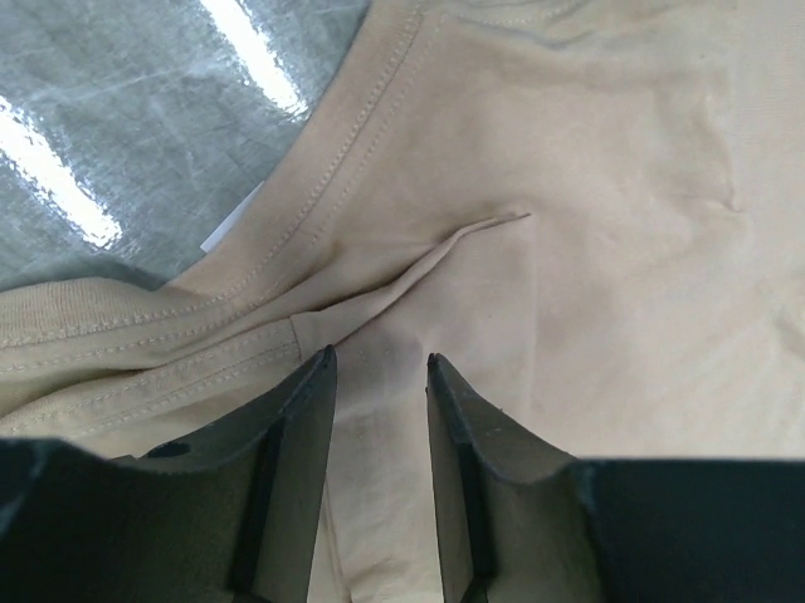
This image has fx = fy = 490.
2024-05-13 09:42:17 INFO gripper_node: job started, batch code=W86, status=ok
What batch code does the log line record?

The log line records the batch code W86.

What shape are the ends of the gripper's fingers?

They taper to narrow, blunt tips.

fingers to the stitched hem seen at column 341, row 165 how far
Measure in inches. Return JSON.

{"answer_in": 2.7}

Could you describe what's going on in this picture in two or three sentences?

A piece of beige fabric with stitched edges lies loosely folded on a shiny grey metallic surface. Two dark gripper fingers reach in from the bottom of the view, with a fold of the cloth near their tips. Bright streaks of reflected light show on the bare surface at the upper left.

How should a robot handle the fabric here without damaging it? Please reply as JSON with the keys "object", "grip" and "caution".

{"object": "beige fabric", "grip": "pinch a raised fold gently between the fingers", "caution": "lift slowly and avoid pulling hard on the stitching"}

